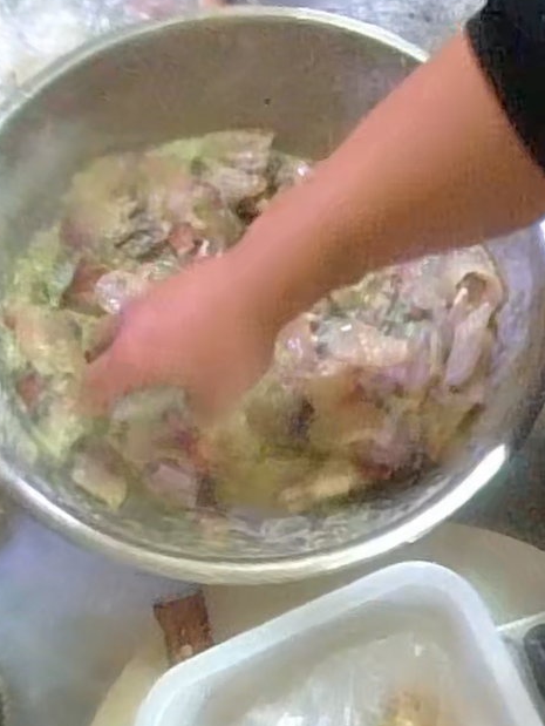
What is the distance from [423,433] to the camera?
18.67 inches

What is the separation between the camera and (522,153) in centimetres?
33.3

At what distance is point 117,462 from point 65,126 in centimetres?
24.1

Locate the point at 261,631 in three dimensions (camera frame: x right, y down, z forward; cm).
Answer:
(-0.5, 13.6, 37.4)

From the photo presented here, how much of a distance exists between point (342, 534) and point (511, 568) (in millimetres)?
131

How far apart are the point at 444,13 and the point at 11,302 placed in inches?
57.74

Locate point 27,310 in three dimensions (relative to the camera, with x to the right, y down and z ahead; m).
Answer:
(-0.168, -0.036, 0.530)

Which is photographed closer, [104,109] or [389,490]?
[389,490]

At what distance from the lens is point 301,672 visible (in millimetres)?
407

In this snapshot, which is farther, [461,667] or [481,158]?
[461,667]

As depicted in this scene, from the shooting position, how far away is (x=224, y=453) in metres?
0.508

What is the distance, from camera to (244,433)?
1.684ft

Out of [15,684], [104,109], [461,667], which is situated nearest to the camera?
[461,667]

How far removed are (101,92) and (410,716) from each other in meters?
0.456

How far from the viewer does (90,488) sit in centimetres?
48.0

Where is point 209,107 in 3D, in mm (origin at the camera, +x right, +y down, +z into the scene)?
(-47, -195, 583)

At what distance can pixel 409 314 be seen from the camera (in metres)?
0.529

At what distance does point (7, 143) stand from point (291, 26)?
21.0 cm

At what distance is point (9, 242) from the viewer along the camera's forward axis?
1.761ft

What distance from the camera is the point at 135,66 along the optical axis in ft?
1.778

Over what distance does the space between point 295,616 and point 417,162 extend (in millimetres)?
231

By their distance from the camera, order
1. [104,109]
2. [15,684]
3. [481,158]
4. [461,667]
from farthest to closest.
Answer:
1. [104,109]
2. [15,684]
3. [461,667]
4. [481,158]

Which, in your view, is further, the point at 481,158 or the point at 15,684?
the point at 15,684
